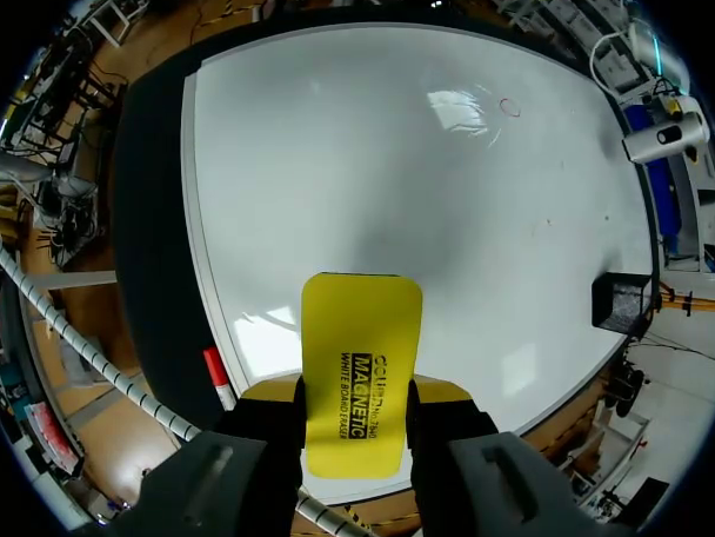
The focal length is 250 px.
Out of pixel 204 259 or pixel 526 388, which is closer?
pixel 204 259

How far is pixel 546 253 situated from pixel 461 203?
129 mm

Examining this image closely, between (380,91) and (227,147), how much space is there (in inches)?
6.40

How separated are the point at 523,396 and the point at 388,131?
1.120ft

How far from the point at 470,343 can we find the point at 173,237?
0.311 metres

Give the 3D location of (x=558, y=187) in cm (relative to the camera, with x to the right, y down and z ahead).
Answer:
(25.9, -10.5, 22.9)

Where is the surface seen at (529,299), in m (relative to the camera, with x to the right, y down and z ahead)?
(0.191, 0.034, 0.225)

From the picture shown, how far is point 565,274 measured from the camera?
0.758 feet

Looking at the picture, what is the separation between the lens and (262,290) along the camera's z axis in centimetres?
20.0

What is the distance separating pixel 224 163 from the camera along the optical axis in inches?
7.63

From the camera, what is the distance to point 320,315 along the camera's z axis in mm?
89

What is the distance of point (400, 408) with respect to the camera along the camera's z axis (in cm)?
9.0

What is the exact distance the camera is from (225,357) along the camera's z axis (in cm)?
19.6

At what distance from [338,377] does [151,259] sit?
235 mm

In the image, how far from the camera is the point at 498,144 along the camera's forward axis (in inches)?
8.64

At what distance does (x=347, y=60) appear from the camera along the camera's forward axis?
0.666 ft

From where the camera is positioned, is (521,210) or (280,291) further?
(521,210)

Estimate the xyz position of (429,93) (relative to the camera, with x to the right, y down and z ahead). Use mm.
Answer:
(78, -190, 212)

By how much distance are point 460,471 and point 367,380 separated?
53 millimetres

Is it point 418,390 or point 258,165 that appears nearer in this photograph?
point 418,390

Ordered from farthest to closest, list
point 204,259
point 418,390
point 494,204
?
point 494,204 → point 204,259 → point 418,390

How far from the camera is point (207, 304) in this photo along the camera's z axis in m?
0.195

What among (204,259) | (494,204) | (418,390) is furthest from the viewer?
(494,204)
